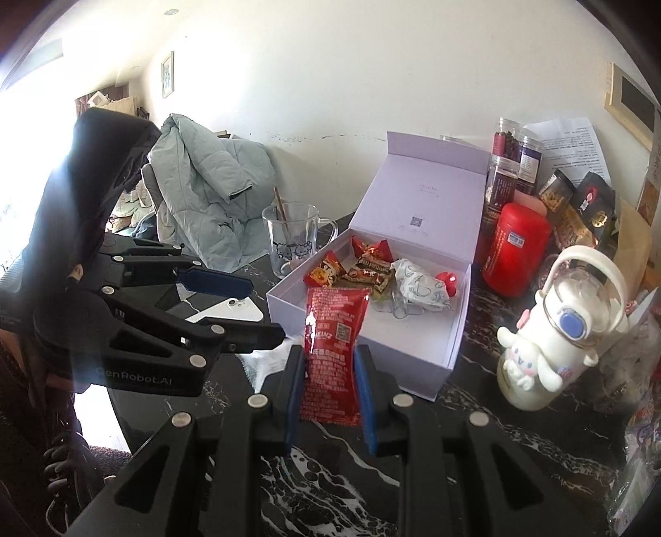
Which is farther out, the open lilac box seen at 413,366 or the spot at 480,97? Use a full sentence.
For the open lilac box seen at 413,366 versus the spot at 480,97, the deeper object is the spot at 480,97.
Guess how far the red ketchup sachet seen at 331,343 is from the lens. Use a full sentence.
The distance between the lens and the red ketchup sachet seen at 331,343 is 12.6 cm.
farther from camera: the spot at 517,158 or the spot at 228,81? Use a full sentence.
Ranking the spot at 517,158 and the spot at 228,81 by depth, the farther comes out as the spot at 228,81.
